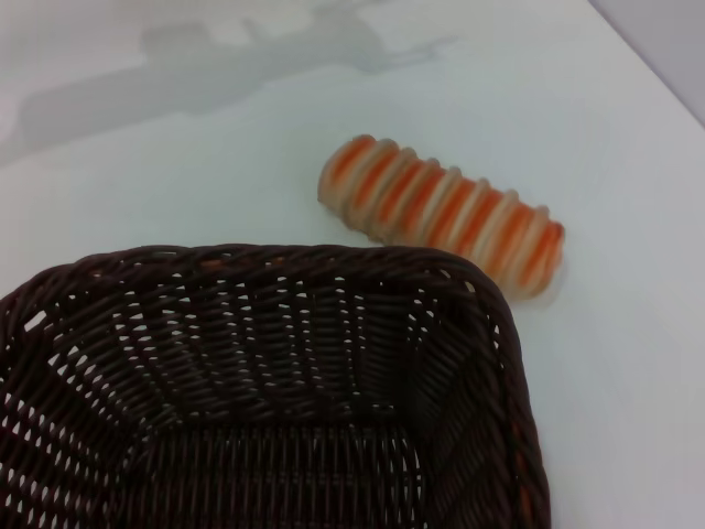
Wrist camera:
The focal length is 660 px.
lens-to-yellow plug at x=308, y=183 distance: No yellow plug in this image
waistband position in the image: No waistband visible
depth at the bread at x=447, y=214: 13.9 inches
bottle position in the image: Not in this picture
